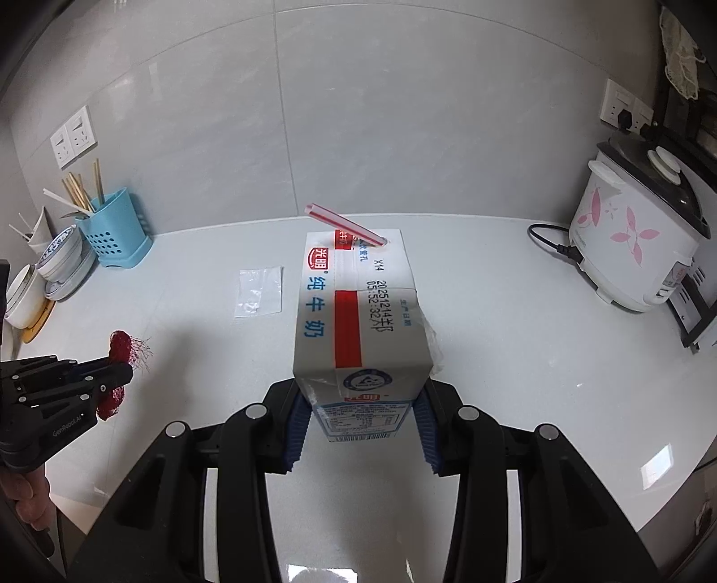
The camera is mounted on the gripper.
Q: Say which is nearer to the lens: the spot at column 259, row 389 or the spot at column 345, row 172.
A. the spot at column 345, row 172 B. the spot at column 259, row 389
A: B
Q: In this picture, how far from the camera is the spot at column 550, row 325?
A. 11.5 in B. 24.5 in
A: A
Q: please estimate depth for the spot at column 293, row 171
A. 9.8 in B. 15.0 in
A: B
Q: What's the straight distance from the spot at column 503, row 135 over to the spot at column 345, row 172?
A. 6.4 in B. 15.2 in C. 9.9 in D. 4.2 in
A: C
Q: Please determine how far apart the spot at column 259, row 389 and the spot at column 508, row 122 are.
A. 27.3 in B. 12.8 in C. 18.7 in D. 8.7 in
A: C
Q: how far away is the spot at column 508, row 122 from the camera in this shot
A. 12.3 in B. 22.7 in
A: A
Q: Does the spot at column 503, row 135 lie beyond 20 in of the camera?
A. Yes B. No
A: B
